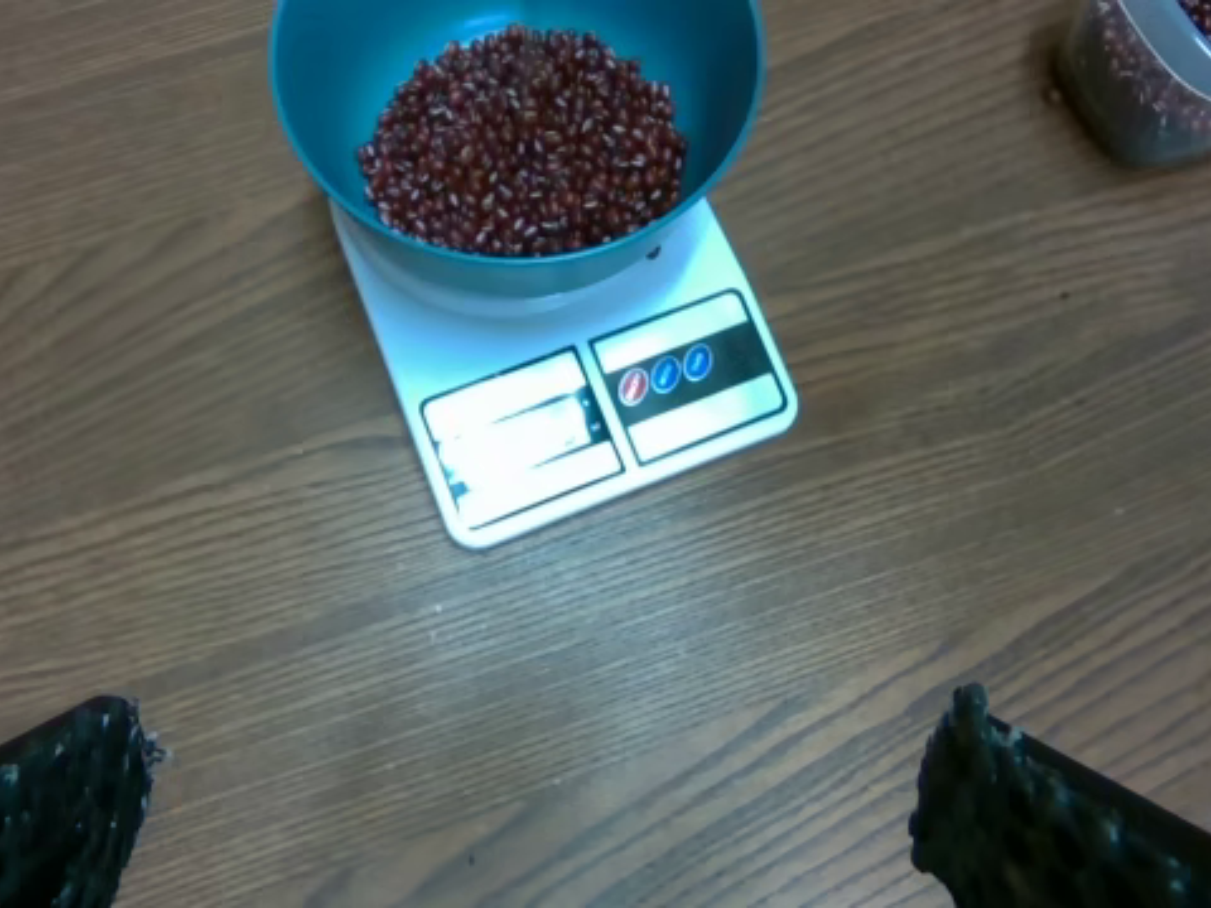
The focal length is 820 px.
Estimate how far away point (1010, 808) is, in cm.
7.9
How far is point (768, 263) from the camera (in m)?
0.37
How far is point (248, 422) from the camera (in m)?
0.34
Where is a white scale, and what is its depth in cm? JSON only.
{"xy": [576, 394], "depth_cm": 33.0}
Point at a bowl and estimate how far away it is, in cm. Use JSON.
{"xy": [351, 46], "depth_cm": 31.2}
